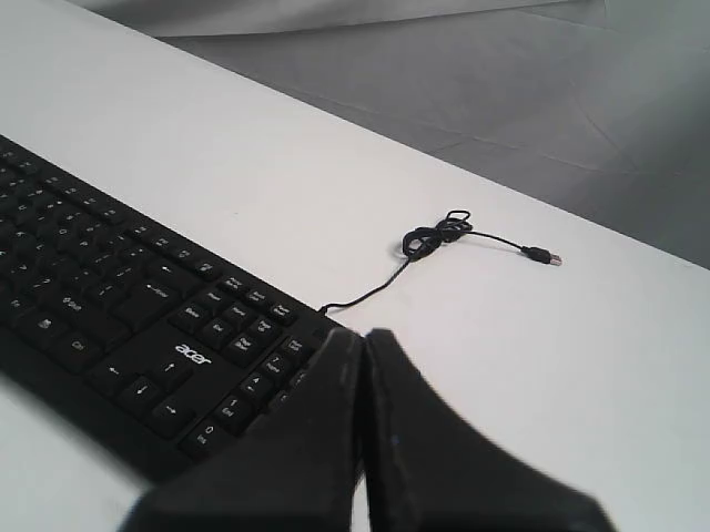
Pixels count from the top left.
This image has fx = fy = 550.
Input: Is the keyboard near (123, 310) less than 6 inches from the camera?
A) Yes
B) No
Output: B) No
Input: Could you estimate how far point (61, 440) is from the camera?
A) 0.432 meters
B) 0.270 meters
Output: B) 0.270 meters
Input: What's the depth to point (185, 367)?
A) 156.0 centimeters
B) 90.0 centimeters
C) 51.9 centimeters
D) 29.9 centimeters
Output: D) 29.9 centimeters
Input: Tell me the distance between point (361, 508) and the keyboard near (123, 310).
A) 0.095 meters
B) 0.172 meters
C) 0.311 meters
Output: B) 0.172 meters
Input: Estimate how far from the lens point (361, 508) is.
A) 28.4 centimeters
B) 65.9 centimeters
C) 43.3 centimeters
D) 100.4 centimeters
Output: A) 28.4 centimeters
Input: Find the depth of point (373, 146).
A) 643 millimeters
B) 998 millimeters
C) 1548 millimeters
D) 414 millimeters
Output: A) 643 millimeters
